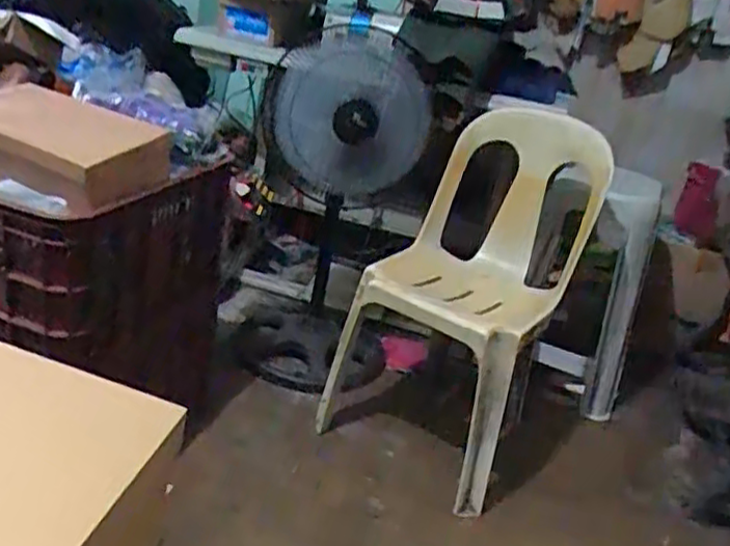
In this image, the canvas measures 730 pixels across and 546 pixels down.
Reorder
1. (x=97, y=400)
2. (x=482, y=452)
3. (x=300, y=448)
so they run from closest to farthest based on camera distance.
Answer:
(x=97, y=400), (x=482, y=452), (x=300, y=448)

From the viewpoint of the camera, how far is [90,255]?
1050 millimetres

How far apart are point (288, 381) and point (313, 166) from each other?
58.3 centimetres

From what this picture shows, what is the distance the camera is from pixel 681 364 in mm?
1989

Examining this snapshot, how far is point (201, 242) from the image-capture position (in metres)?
1.354

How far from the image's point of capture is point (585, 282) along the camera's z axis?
2.121 metres

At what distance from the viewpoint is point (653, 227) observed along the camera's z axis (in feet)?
6.155

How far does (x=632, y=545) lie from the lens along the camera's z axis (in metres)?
1.476

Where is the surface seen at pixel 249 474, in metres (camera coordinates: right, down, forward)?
(-0.247, 0.433, 1.518)

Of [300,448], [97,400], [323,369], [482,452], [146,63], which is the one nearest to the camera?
[97,400]

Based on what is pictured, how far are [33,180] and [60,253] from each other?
0.118 m

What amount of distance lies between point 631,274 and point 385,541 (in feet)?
3.501

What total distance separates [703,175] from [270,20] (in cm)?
108.5

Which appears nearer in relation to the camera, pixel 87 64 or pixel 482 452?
pixel 482 452

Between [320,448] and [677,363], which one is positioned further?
[677,363]

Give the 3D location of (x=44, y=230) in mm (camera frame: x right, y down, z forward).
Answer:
(-474, -62, 1044)

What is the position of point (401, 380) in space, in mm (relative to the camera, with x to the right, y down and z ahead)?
(99, 294, 1936)

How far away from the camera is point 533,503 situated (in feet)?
5.077

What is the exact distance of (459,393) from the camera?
72.52 inches

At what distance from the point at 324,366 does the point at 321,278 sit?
441 mm

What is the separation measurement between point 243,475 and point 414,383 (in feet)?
1.904

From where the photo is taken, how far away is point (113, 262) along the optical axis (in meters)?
1.053

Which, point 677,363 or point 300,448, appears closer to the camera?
point 300,448
